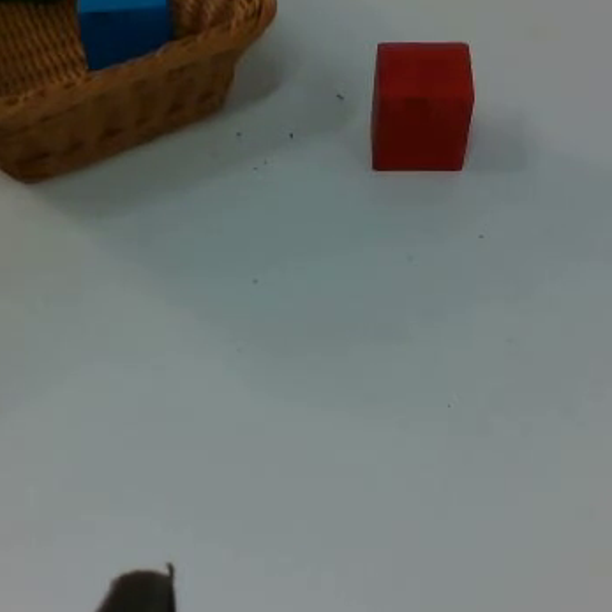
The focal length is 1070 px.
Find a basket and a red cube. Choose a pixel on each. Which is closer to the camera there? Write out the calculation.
Basket: at (0, 67), depth ≈ 65.3 cm
Red cube: at (424, 80), depth ≈ 56.1 cm
Comparison: 56.1 < 65.3
Answer: red cube
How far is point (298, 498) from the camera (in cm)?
45.8
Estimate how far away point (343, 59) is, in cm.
66.2
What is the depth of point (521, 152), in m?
0.598
